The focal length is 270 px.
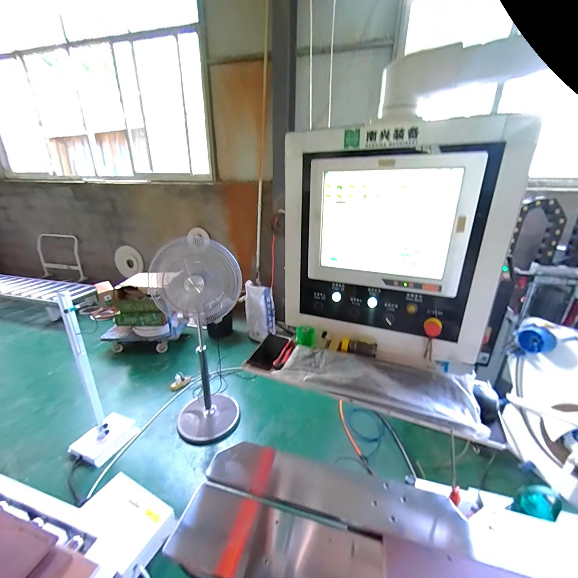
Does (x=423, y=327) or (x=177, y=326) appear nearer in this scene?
(x=423, y=327)

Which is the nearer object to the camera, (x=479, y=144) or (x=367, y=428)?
(x=479, y=144)

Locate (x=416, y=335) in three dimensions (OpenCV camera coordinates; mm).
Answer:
(373, 137, 794)

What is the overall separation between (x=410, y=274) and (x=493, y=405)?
1.188 ft

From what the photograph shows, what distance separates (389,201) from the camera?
0.745 meters

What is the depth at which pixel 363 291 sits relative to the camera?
2.719ft

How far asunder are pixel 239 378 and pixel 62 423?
117.0cm

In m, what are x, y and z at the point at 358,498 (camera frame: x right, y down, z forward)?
(0.315, 0.948, 1.226)

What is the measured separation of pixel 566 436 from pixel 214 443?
1946 mm

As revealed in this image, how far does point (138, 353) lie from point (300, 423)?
5.144 feet

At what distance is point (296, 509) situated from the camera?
1.943ft

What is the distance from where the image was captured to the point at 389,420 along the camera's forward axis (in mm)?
1874

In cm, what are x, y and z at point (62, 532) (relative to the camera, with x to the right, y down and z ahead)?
(-67.4, 72.5, 80.7)

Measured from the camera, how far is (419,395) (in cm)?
64.6

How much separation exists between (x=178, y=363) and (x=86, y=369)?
939 mm

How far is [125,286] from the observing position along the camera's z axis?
89.27 inches

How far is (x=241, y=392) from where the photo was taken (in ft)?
6.979

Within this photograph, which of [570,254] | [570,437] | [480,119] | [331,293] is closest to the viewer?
[480,119]

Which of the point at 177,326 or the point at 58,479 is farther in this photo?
the point at 177,326

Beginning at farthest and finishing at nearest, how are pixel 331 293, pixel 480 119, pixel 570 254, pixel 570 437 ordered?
pixel 570 254 > pixel 570 437 > pixel 331 293 > pixel 480 119

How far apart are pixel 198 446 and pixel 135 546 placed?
62.9 centimetres

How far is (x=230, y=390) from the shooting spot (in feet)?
7.003

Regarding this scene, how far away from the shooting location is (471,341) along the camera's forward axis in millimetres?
745
